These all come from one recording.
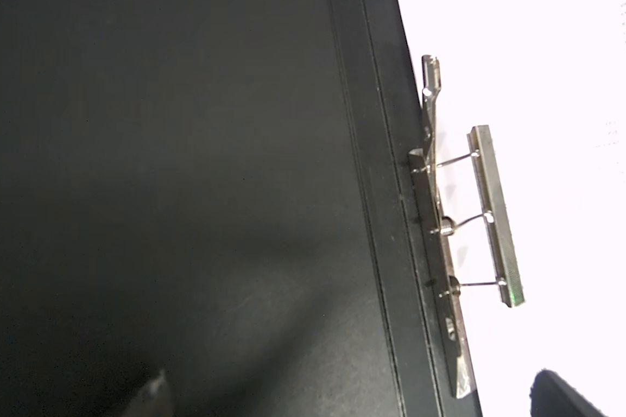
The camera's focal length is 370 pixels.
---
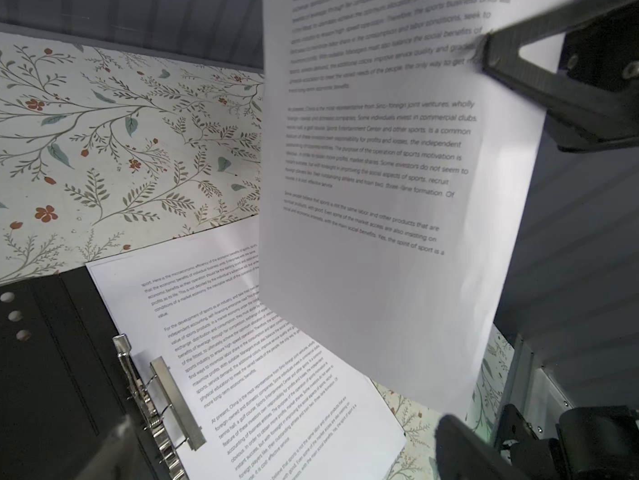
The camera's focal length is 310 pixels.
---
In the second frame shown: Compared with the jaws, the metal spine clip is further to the left in the image.
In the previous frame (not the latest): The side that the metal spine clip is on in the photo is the right.
